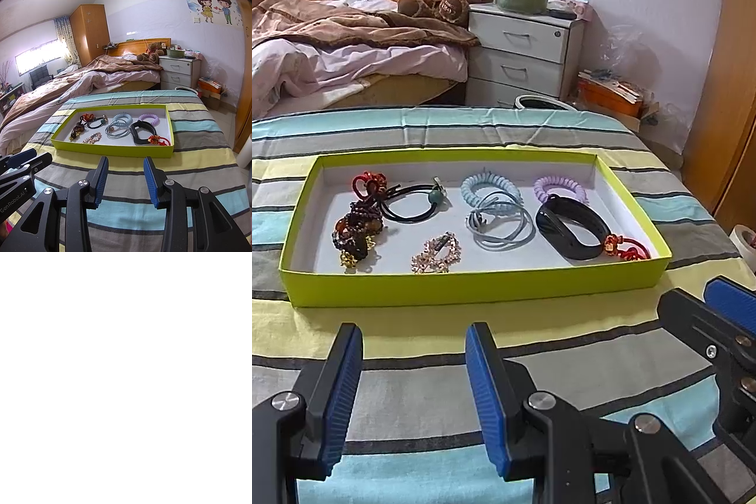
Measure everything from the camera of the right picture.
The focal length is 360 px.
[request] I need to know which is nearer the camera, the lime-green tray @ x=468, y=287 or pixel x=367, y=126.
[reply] The lime-green tray @ x=468, y=287.
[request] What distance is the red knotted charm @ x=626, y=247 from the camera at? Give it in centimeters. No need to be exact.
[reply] 31 centimeters.
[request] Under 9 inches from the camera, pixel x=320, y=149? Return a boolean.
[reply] False
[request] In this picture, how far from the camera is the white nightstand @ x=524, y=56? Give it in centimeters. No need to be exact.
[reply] 121 centimeters.
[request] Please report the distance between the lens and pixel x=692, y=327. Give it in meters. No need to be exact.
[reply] 0.13 meters.
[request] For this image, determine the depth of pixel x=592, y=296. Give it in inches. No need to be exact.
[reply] 10 inches.
